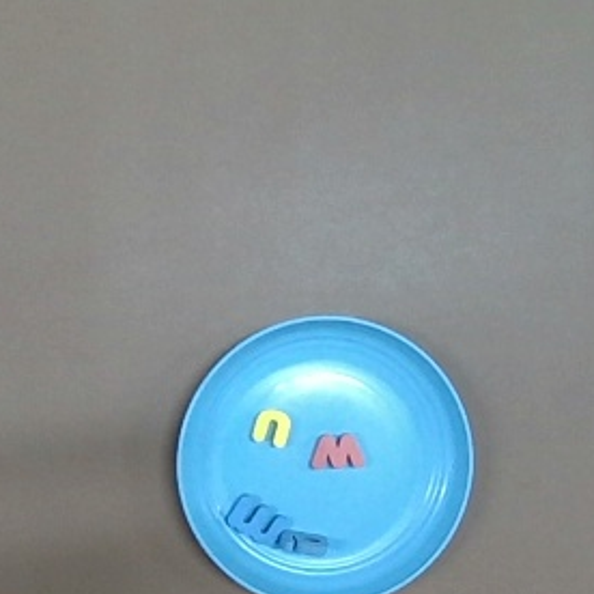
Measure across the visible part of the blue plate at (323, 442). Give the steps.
Actual size: about 19.7 cm
Edge pixels: (177, 462), (472, 462)
Apparent size = 472 - 177 = 295 px
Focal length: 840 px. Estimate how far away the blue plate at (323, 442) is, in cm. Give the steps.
Depth = focal length * actual size / apparent size = 840 * 19.7 / 295 = 56.1 cm
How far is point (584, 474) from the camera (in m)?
0.581
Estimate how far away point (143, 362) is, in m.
0.569
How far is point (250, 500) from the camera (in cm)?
57.5
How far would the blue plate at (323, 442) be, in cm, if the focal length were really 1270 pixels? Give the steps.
Depth = focal length * actual size / apparent size = 1270 * 19.7 / 295 = 84.8 cm
